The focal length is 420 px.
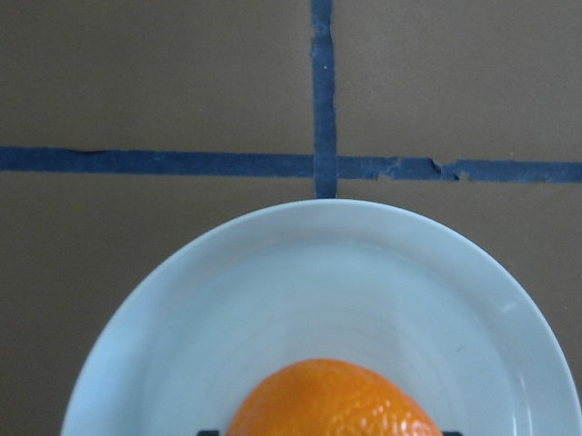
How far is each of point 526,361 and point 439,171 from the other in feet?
0.273

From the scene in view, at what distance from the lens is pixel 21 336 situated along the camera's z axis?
0.156m

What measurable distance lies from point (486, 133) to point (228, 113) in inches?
4.46

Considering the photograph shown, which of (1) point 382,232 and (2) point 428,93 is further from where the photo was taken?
(2) point 428,93

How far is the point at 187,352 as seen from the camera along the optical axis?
0.158 meters

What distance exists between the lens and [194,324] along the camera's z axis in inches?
6.24

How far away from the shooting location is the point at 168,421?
0.156 m

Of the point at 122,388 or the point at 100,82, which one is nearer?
the point at 122,388

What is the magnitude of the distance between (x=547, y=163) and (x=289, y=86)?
12.0 cm

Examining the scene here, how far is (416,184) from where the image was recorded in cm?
18.0

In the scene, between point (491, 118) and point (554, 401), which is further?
point (491, 118)

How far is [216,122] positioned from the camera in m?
0.173

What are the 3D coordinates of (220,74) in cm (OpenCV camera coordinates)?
(-3.0, -5.9, 17.5)

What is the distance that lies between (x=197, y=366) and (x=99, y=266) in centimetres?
5.4

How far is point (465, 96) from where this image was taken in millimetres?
187

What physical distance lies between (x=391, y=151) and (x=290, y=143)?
44 millimetres

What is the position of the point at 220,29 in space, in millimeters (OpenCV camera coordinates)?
(-30, -79, 177)

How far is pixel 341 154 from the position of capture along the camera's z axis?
17.7cm

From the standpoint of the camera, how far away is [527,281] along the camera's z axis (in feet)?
0.594

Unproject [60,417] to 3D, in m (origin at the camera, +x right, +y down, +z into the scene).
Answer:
(-0.086, 0.075, 0.155)

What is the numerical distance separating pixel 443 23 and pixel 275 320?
15.0cm
